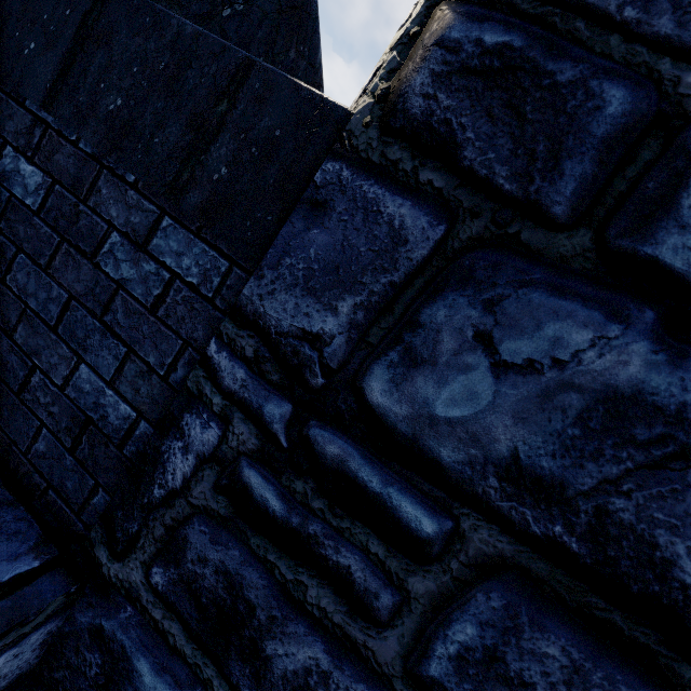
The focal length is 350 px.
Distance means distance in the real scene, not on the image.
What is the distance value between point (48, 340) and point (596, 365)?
174 centimetres

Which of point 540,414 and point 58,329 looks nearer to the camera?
point 540,414

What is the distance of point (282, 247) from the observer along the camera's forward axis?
102 centimetres

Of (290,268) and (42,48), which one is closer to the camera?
(290,268)

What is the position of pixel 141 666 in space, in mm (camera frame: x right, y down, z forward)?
(-637, 1006, 1082)

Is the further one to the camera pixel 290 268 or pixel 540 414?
pixel 290 268

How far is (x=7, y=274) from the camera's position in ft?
4.39

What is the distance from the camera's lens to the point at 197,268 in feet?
3.66

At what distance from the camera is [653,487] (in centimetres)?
75

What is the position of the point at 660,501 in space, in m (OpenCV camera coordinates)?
(0.68, 0.34, 0.75)

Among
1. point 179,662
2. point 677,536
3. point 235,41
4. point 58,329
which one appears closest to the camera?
point 677,536

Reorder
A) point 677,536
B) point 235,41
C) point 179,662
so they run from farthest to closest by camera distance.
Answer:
point 235,41 > point 179,662 > point 677,536

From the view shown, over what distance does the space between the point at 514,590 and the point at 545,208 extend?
2.97ft

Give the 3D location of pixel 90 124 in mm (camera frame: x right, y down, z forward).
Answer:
(-919, -794, 1243)

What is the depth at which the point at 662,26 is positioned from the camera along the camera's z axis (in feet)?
2.53

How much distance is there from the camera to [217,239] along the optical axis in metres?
1.10

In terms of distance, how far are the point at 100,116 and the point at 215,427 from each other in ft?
3.88

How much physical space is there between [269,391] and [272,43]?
2073mm

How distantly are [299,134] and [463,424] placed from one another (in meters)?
0.95

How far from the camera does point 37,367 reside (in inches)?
50.5

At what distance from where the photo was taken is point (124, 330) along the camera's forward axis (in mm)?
1183

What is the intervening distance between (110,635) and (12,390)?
939 mm

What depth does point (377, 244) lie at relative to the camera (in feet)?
3.03
